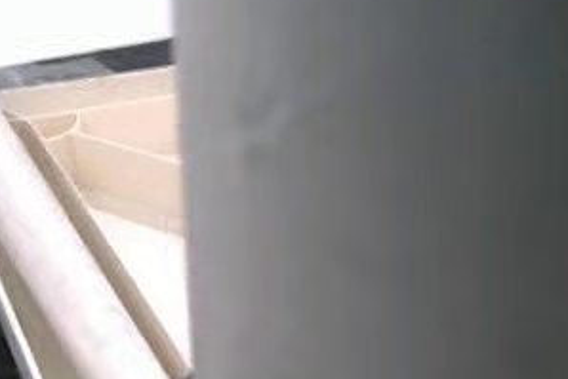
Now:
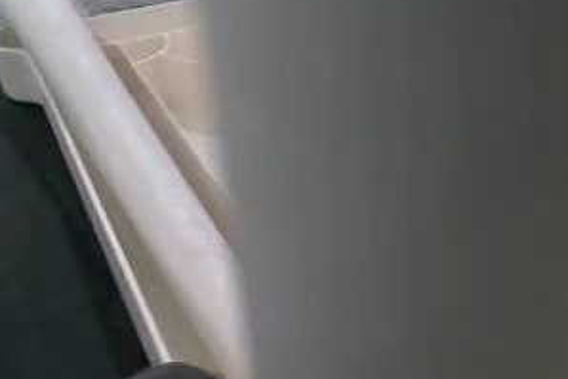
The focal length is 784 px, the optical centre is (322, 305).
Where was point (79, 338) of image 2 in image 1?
out of view
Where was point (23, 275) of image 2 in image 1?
out of view
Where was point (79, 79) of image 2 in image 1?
out of view
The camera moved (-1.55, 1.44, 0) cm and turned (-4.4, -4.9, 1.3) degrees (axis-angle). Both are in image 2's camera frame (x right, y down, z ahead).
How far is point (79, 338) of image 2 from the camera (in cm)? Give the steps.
Match in image 1: out of view, so can't triangulate
Depth by eye ~ 36.1 cm
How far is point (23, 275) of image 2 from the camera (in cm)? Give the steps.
Match in image 1: out of view, so can't triangulate
Depth by eye ~ 39.7 cm
